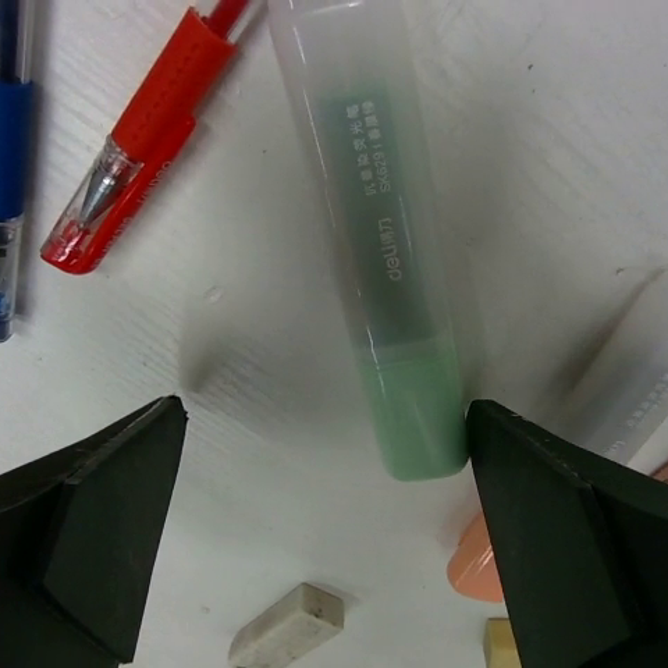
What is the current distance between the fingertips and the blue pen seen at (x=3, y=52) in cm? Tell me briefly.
The blue pen seen at (x=3, y=52) lies roughly 10.6cm from the fingertips.
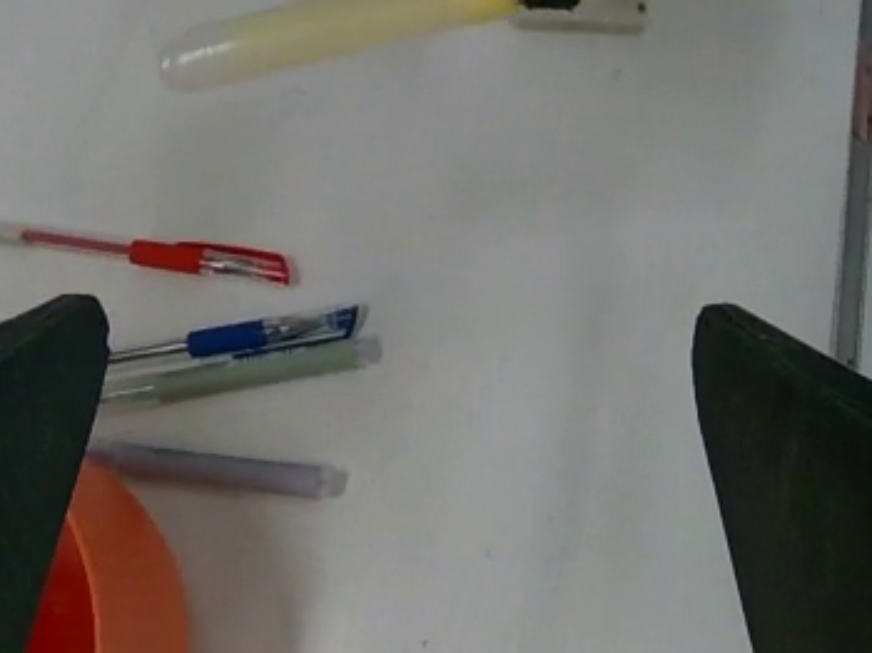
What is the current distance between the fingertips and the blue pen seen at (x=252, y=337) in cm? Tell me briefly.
The blue pen seen at (x=252, y=337) lies roughly 22.5cm from the fingertips.
